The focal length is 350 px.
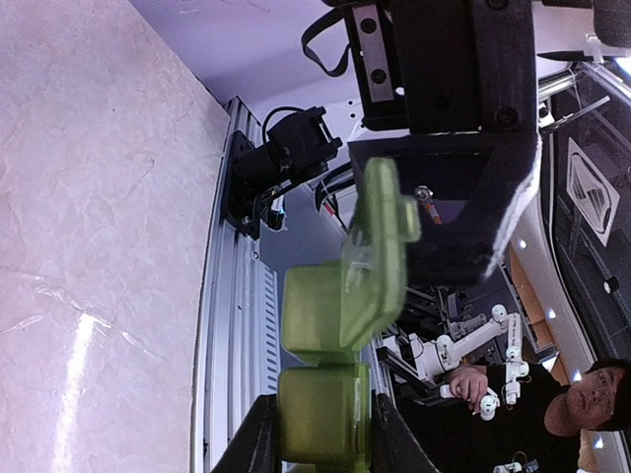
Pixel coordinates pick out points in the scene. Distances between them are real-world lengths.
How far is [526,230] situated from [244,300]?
530.6 centimetres

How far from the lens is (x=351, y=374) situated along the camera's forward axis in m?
0.079

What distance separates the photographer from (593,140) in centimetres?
270.1

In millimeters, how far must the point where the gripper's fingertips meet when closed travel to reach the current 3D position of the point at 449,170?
81

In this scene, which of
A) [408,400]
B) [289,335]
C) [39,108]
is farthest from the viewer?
[408,400]

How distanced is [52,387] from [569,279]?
16.905 ft

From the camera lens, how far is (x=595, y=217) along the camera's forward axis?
3.021 meters

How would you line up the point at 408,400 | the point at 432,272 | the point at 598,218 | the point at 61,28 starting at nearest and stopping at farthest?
the point at 432,272 → the point at 61,28 → the point at 408,400 → the point at 598,218

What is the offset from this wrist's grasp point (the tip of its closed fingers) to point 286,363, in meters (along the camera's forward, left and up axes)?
(0.316, 0.039, -0.105)

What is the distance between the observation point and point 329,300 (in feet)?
0.292

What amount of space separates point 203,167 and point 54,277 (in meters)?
0.266

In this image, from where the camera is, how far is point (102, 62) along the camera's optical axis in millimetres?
301

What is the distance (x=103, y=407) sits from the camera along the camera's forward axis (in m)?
0.182

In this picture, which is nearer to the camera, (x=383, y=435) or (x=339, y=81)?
(x=383, y=435)

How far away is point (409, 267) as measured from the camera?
6.0cm

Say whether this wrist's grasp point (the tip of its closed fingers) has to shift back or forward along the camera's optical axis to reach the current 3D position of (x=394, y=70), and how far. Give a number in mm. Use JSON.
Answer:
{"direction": "forward", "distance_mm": 20}

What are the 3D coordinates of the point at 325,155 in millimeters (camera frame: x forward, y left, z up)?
(430, -11, 103)

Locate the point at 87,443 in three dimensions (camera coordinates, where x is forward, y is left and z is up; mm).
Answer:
(158, 144, -130)

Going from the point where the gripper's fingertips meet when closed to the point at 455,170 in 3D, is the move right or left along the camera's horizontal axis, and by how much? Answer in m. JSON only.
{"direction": "right", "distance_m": 0.041}

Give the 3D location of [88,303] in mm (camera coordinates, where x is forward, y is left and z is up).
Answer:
(209, 163, -47)

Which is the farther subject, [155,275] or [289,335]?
[155,275]

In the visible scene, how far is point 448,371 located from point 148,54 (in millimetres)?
1082

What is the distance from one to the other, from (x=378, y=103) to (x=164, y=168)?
29.7cm

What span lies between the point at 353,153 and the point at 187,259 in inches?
10.34

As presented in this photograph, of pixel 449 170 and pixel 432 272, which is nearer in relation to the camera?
pixel 432 272

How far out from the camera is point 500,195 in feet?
0.223

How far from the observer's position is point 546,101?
0.641 metres
